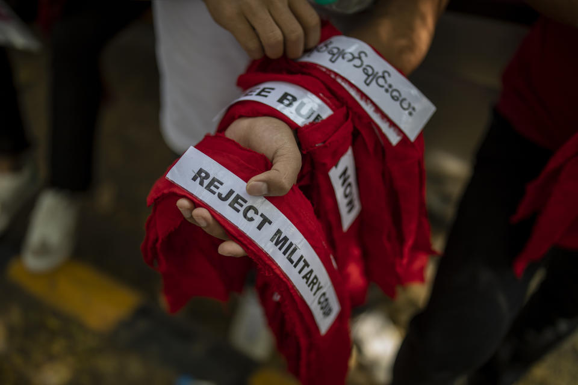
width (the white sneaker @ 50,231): 0.10 m.
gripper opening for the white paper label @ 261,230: 0.04 m.
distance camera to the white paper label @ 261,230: 0.79 m.
